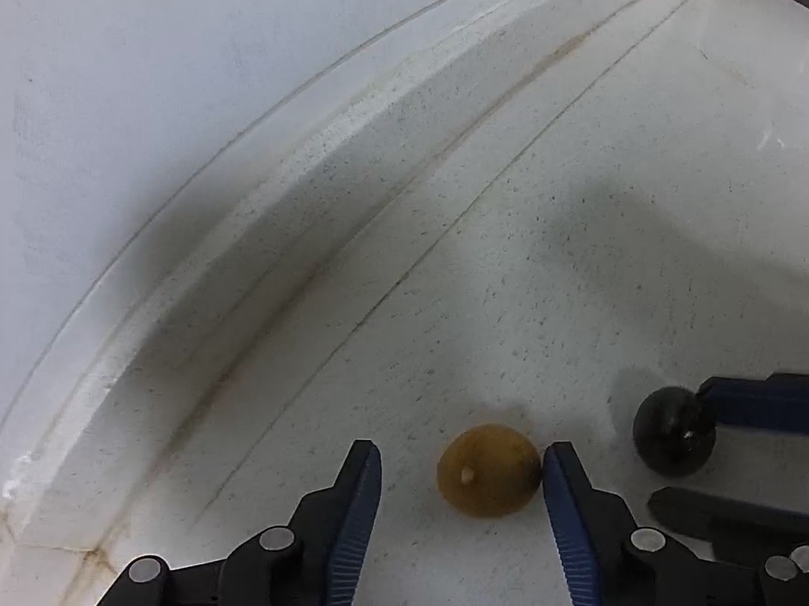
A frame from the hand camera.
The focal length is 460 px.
Q: What gripper opening do I need for the small brownish-yellow fruit at column 487, row 477?
A: about 2.8 centimeters
